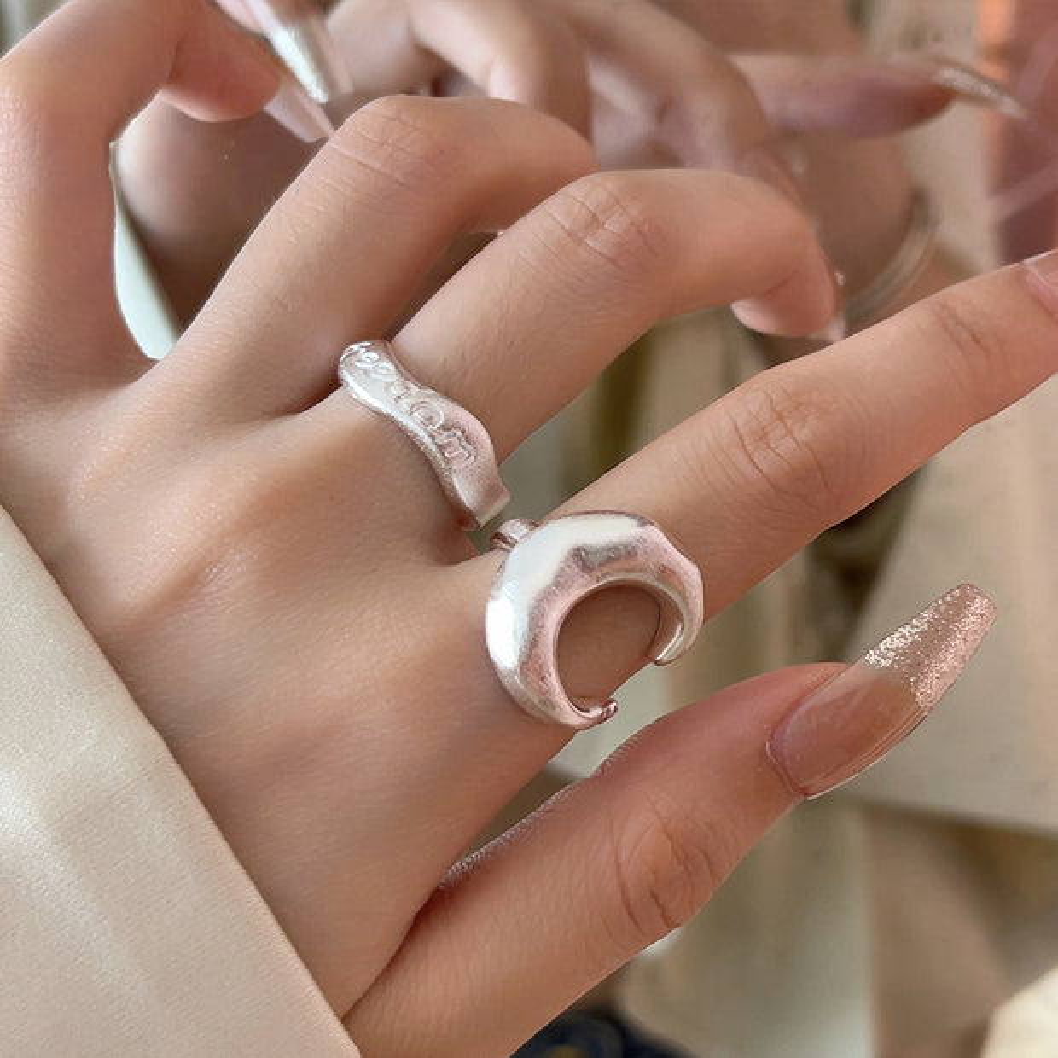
### How much is the width of the silver crescent moon ring located at [570, 581] in metres?
0.023

